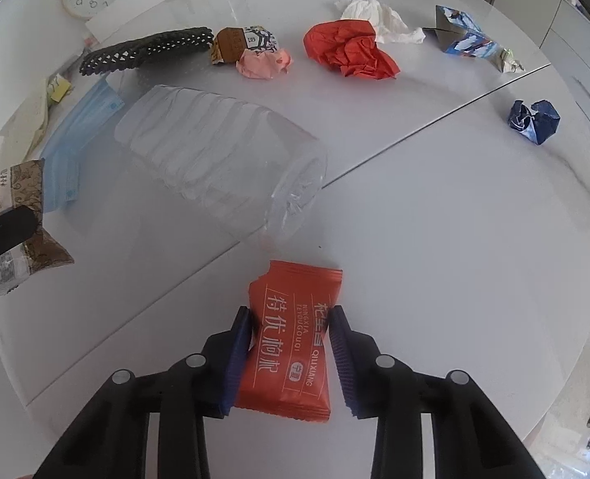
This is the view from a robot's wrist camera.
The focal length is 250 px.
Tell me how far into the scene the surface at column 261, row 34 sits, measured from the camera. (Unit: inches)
7.2 inches

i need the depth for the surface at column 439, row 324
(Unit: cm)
11.9 centimeters

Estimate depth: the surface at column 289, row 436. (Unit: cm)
11.3 centimeters

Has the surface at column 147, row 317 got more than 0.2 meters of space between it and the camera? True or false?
false

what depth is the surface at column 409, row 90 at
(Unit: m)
0.162 meters

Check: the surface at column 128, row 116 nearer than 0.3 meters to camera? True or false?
true

